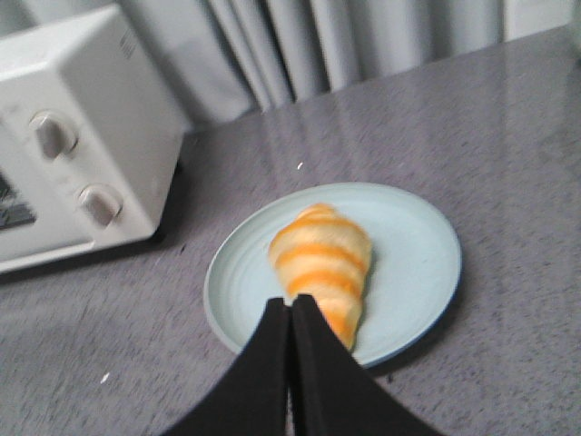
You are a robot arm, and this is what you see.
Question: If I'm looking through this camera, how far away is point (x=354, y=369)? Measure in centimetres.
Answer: around 7.9 centimetres

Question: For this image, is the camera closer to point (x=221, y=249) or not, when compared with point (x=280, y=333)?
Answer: no

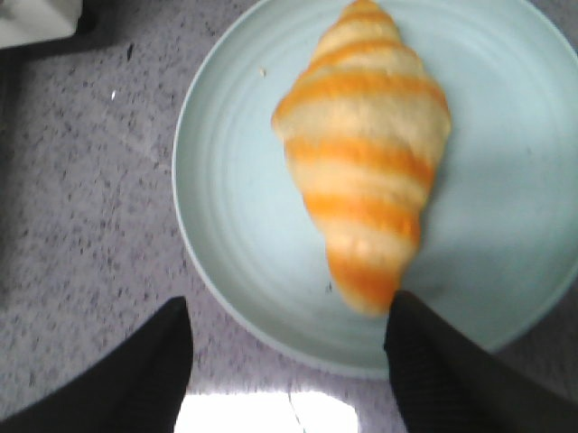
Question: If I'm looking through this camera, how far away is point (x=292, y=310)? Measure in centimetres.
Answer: around 21.8 centimetres

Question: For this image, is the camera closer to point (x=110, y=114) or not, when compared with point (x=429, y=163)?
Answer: no

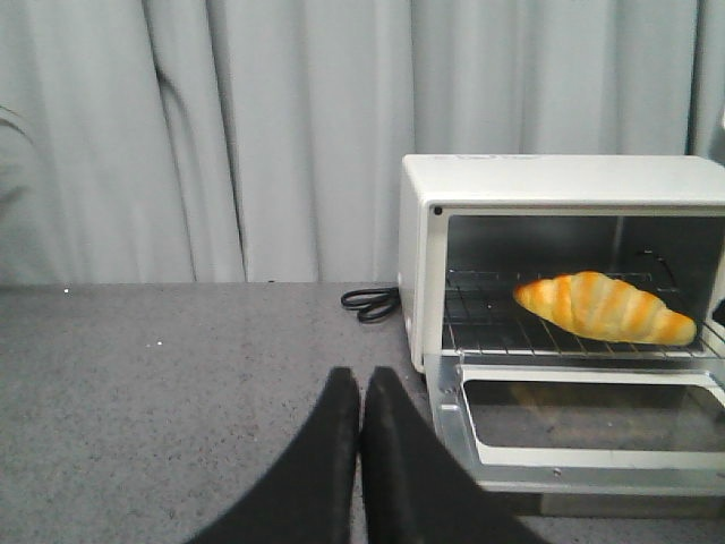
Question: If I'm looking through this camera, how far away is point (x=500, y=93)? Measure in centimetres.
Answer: around 75.2 centimetres

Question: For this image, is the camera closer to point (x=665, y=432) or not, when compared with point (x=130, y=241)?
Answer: yes

